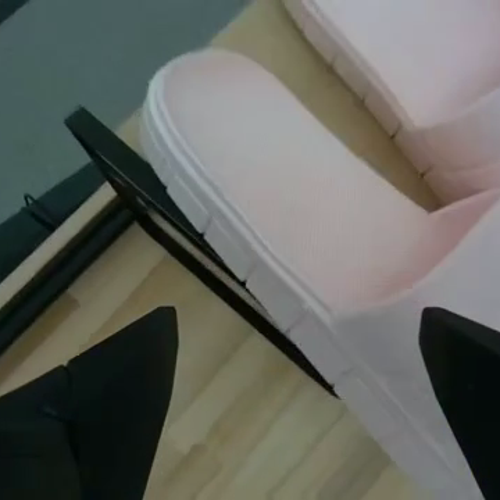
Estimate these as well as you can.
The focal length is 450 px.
Horizontally, the strapped slide located at (342, 256) is offset from the gripper to the right.
The fingertips would draw even with the strapped slide located at (342, 256) after a forward move of 6.7 cm.
